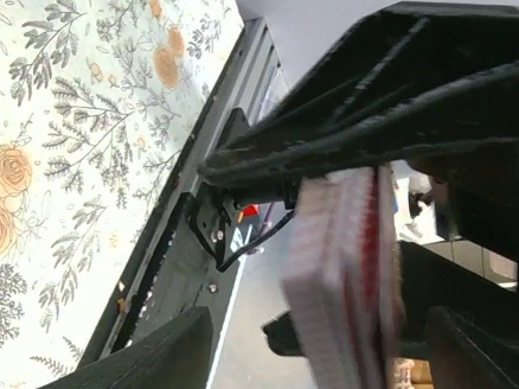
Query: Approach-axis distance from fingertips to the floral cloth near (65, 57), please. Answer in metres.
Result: Roughly 0.252m
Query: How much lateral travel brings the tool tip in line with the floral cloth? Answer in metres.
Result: Left: 0.185m
